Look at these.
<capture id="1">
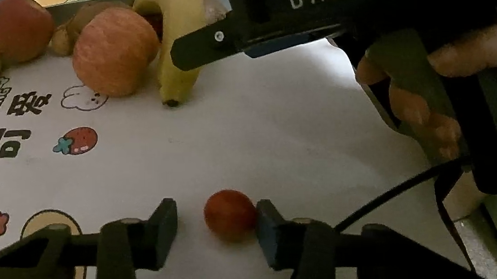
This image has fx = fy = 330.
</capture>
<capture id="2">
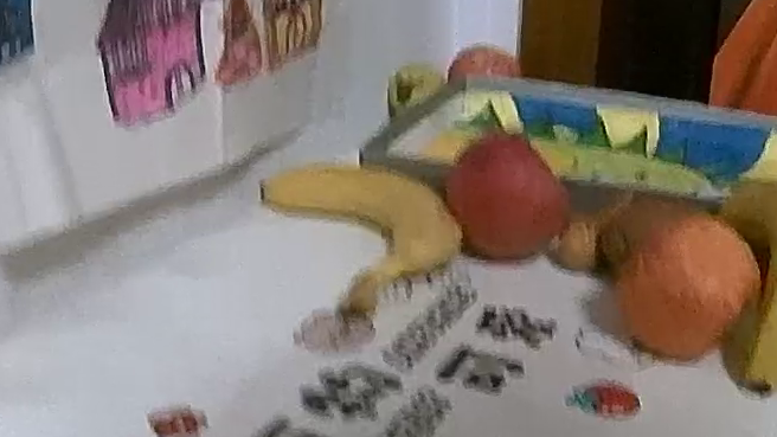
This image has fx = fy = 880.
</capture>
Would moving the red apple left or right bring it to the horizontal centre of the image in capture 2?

left

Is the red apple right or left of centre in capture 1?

left

